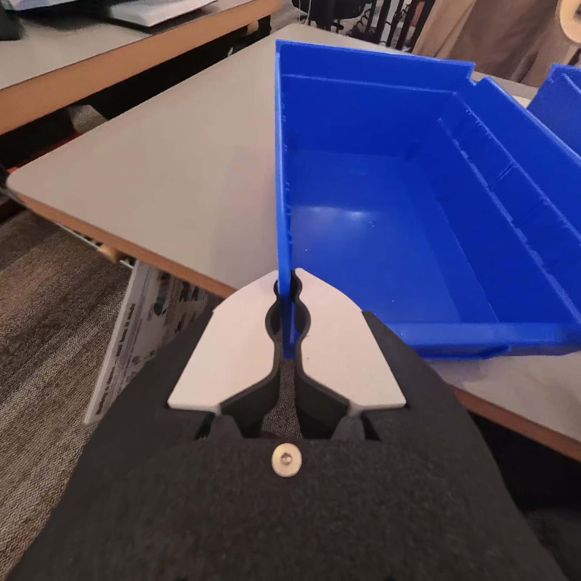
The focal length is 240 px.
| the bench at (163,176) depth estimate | 27.5 centimetres. |
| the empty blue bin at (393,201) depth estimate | 28.2 centimetres. |
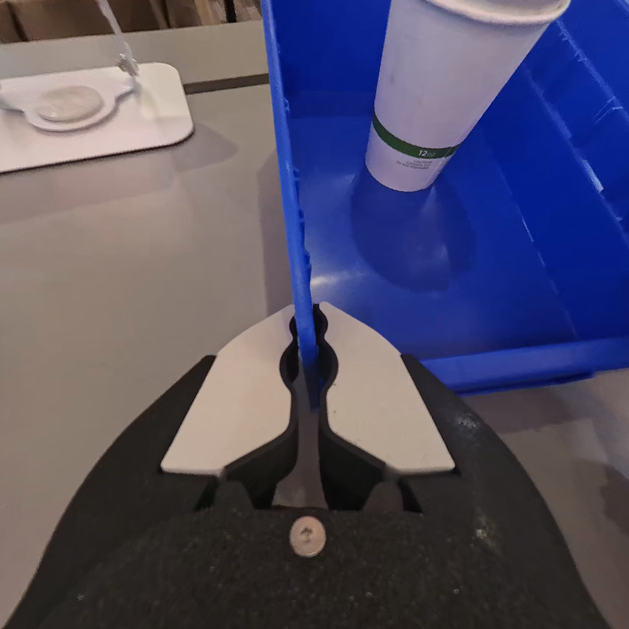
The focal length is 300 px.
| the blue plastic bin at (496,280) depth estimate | 21.8 centimetres. |
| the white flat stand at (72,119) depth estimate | 30.5 centimetres. |
